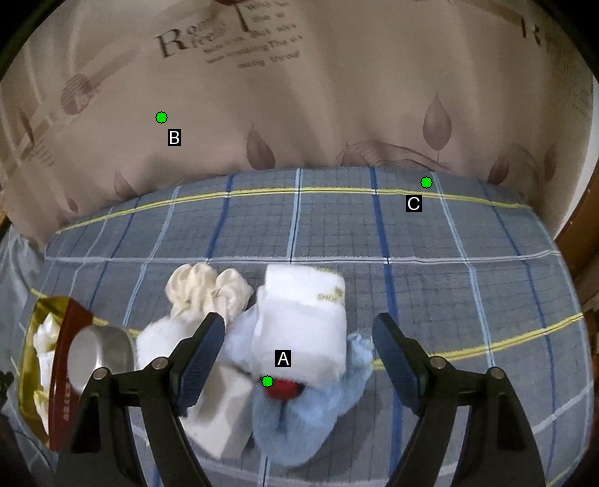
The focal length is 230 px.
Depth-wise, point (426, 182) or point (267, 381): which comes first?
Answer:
point (267, 381)
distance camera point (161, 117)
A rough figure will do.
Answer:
roughly 10 inches
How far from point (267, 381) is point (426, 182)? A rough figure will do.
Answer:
roughly 13 inches
